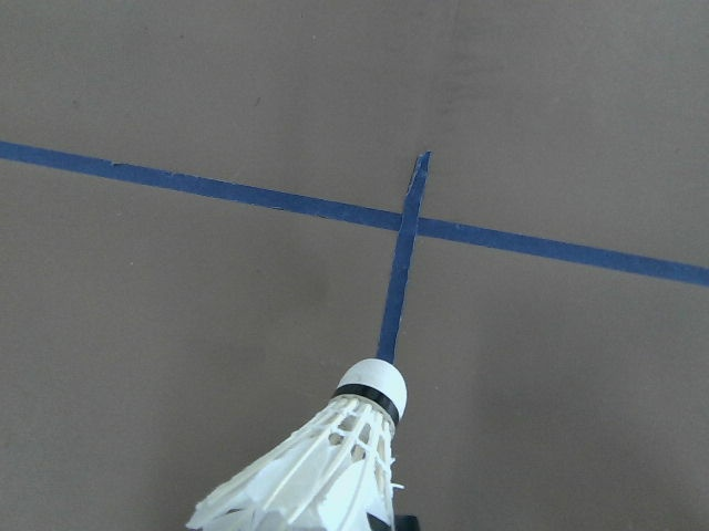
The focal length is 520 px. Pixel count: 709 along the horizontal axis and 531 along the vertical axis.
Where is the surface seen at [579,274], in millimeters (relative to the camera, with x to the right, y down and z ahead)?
(121, 0, 280)

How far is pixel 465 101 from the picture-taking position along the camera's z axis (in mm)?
287

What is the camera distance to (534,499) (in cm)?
27.4

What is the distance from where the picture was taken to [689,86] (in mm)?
284

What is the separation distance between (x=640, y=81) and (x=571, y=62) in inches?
1.55

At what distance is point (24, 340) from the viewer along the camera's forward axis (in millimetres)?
289

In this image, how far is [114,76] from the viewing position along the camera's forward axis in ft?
0.97

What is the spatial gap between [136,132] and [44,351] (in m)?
0.13

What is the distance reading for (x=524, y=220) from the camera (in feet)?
0.93

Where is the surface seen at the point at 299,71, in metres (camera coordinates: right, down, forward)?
(-0.030, -0.114, 0.291)

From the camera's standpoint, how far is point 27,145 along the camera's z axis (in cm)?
29.5

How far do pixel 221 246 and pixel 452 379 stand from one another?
0.15 metres

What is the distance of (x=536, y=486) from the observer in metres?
0.27

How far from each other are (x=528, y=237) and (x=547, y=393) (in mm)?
84

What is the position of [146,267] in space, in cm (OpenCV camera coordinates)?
(-11.5, -0.4, 28.8)

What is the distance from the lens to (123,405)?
284 millimetres

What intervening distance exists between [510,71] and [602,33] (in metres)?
0.06

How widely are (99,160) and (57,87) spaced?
0.05m
